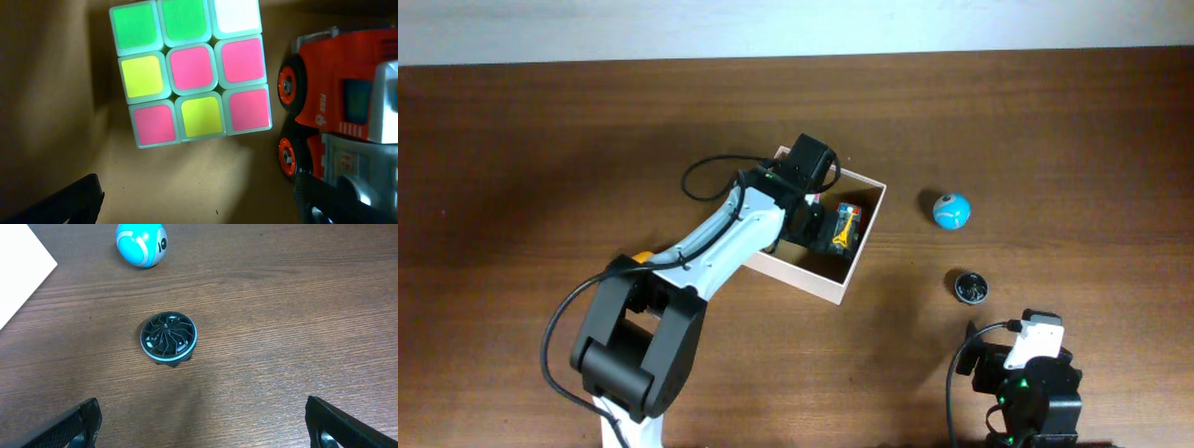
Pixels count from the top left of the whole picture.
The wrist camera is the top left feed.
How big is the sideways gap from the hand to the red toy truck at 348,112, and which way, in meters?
Right: 0.070 m
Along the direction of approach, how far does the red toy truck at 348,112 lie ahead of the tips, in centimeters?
Approx. 1.3 cm
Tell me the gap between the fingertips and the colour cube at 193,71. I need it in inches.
Approx. 2.0 in
